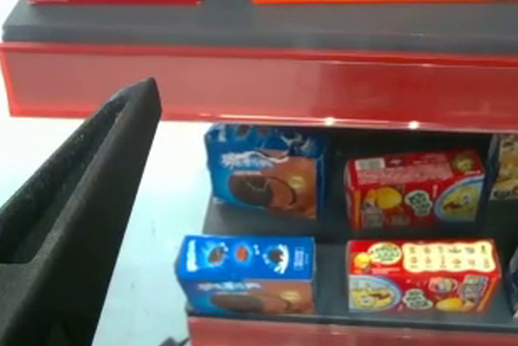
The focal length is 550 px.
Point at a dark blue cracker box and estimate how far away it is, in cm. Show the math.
Position in the image: (240, 272)
Opposite edges: (176, 274), (314, 274)
Size in pixels = 314 − 176 = 138 px
Actual size ≈ 13.1 cm
Depth = focal length × actual size / size in pixels = 550 × 13.1 / 138 = 52.2 cm
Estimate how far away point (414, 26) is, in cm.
26.7
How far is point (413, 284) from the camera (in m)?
0.530
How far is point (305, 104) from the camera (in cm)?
27.5
